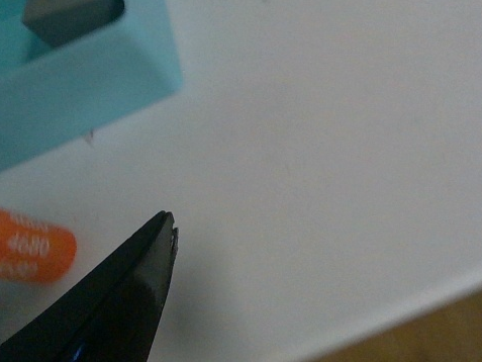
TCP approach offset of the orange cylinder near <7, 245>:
119 mm
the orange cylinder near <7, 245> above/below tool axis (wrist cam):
down: 139 mm
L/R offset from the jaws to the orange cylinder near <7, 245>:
left: 200 mm
